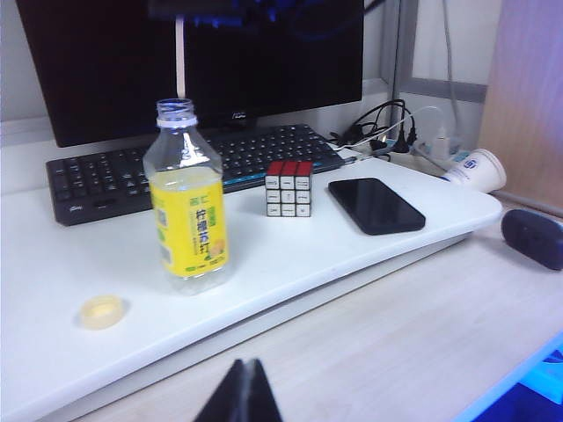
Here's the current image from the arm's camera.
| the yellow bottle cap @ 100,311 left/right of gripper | left |
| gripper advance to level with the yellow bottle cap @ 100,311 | 7.4 inches |
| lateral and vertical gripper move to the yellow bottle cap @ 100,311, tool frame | left 5.9 inches; down 6.1 inches |
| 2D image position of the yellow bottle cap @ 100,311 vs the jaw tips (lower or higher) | higher |
